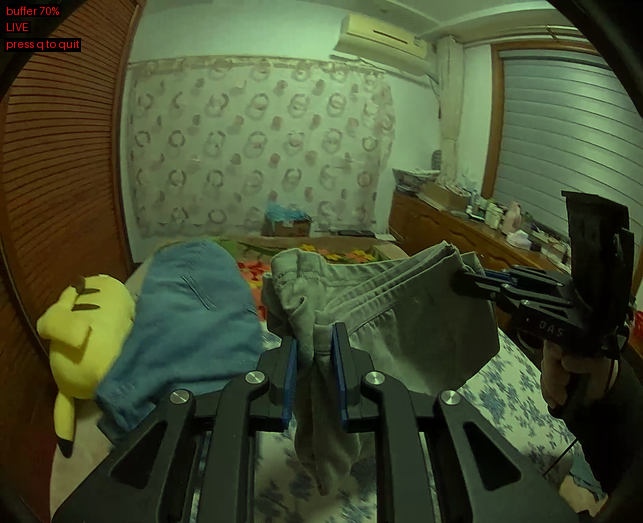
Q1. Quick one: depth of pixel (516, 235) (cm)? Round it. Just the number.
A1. 114

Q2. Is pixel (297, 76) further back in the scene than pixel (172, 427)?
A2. Yes.

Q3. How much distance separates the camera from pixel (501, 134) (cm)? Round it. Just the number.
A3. 134

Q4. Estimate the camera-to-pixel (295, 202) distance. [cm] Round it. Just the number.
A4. 198

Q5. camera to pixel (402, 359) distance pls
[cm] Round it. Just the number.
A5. 15

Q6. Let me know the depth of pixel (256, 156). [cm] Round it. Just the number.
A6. 173

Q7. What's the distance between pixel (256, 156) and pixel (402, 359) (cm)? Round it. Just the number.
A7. 190

